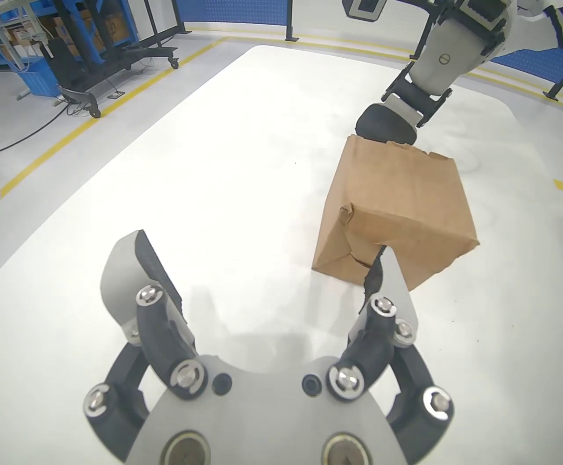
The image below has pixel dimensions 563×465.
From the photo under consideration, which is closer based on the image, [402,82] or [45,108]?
[402,82]

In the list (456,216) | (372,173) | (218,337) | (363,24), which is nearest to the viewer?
(456,216)

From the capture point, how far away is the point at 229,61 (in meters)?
2.036

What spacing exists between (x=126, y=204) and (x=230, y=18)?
3.449m

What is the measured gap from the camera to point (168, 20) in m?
2.451

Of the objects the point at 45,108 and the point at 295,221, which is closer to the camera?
the point at 295,221

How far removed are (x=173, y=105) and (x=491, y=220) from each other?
6.317ft

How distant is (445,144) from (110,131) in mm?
1838

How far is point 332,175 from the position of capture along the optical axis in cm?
25.4

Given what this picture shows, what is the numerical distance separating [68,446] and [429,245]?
25.2 cm

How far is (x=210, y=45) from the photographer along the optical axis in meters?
2.345

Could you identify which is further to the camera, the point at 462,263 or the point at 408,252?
the point at 462,263

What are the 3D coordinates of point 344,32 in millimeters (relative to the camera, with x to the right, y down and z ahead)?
(837, -2252, 2178)

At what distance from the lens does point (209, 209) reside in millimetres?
220

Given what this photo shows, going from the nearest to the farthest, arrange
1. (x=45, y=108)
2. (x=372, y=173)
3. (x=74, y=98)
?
(x=372, y=173) < (x=74, y=98) < (x=45, y=108)

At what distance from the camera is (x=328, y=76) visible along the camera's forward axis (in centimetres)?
41.1

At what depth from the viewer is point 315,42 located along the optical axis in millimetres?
2325

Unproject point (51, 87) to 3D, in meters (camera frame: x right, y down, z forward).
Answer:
(-1.972, -1.350, 1.687)

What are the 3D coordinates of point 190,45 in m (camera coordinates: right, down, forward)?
(-0.928, -2.270, 2.363)

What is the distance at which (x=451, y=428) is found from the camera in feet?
0.410

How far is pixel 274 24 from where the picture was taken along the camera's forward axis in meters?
2.336

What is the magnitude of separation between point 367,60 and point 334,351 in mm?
2840

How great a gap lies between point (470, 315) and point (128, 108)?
213.3cm
